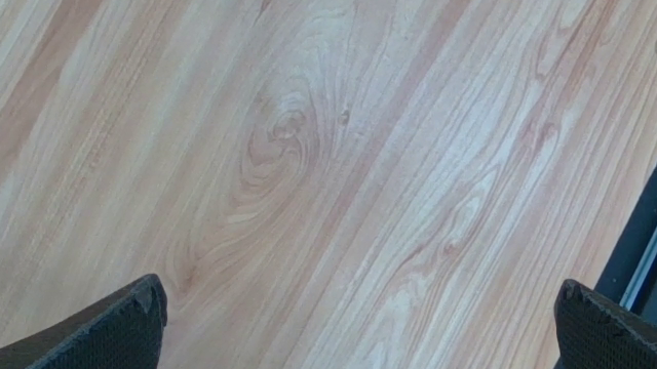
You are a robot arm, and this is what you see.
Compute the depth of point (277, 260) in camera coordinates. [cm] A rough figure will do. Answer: Approx. 30 cm.
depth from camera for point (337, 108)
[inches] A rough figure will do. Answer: Approx. 12 in.
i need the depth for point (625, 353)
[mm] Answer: Approx. 103 mm.
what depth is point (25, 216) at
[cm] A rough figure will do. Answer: Approx. 28 cm.
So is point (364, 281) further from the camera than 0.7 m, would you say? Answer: No.
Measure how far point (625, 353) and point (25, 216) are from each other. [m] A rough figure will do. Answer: Approx. 0.25 m.
